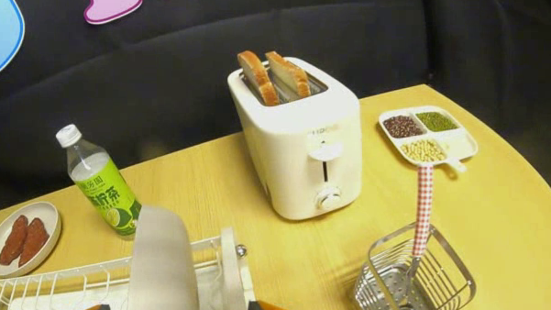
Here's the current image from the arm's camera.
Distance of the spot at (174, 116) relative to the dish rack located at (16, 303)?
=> I get 19.7 inches.
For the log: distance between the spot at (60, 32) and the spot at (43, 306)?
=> The distance is about 21.1 inches.
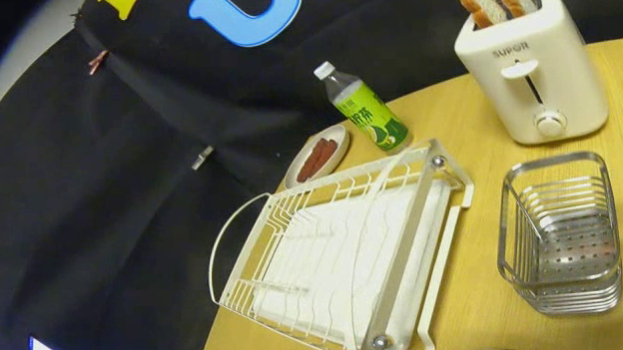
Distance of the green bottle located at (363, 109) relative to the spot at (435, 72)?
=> I get 11.3 inches.
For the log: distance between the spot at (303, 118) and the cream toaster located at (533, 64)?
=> The distance is about 29.7 inches.
